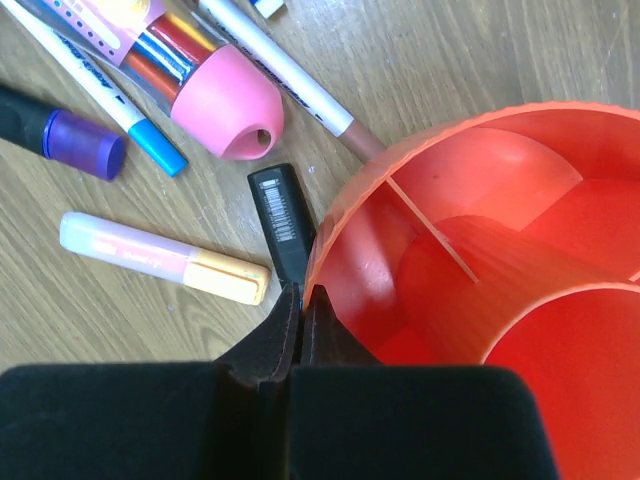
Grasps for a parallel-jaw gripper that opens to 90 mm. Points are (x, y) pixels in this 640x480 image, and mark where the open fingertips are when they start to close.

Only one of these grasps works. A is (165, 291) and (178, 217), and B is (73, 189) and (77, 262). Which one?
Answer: A

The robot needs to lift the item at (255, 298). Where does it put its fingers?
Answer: [[164, 288], [175, 220]]

